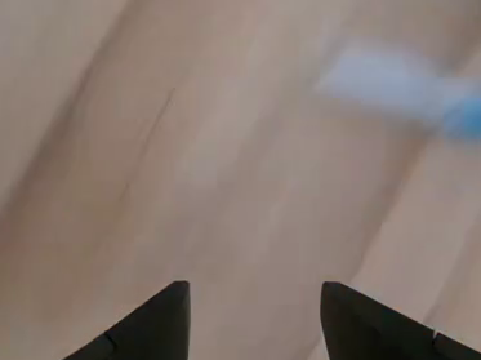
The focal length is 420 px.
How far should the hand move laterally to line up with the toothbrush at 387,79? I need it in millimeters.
It's 66 millimeters right.
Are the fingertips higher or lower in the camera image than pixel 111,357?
The fingertips are higher in the camera image.
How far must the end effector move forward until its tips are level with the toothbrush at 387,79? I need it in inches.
About 4.2 inches, forward only.
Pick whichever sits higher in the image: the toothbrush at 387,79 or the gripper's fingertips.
In the image, the toothbrush at 387,79 appears higher than the gripper's fingertips.
